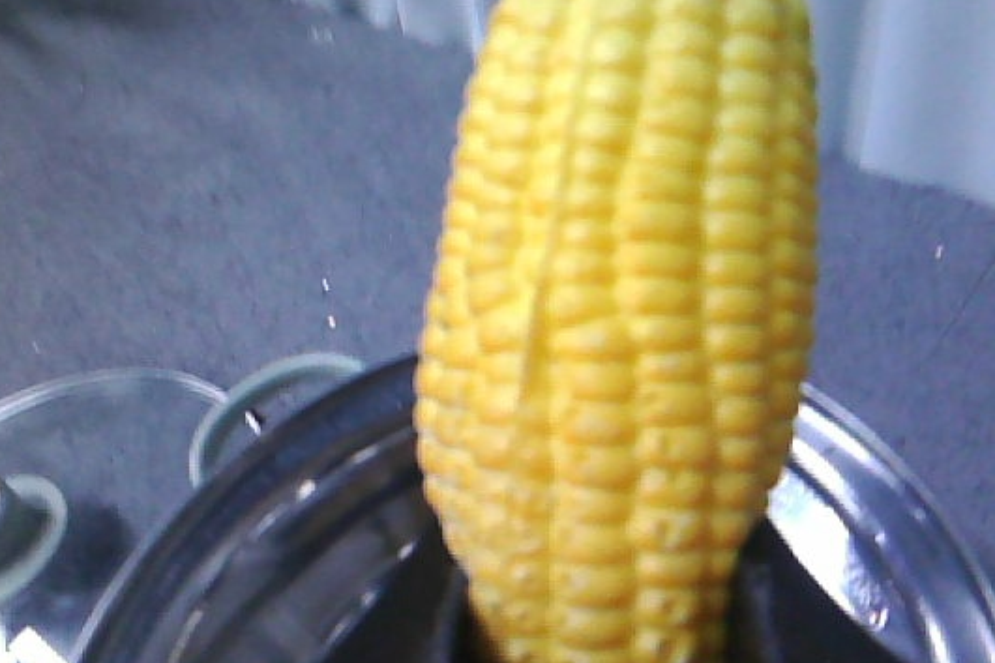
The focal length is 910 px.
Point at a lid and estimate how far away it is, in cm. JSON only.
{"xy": [45, 521], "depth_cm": 45.6}
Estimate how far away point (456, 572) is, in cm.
9.1
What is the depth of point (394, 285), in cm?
55.6
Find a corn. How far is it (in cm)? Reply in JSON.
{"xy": [617, 345], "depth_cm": 7.8}
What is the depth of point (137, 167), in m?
0.699
